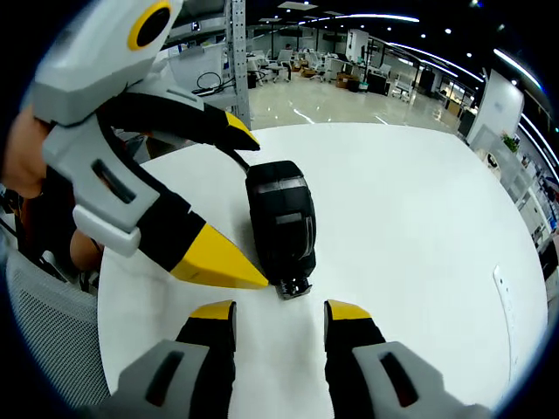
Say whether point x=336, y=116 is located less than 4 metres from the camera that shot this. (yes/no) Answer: Yes
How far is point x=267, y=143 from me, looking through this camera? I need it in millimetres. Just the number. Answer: 312
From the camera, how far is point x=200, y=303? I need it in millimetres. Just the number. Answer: 149
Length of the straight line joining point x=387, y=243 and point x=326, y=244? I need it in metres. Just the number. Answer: 0.077
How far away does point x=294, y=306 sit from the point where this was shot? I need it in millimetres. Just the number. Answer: 152
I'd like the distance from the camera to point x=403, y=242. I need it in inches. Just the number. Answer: 7.5
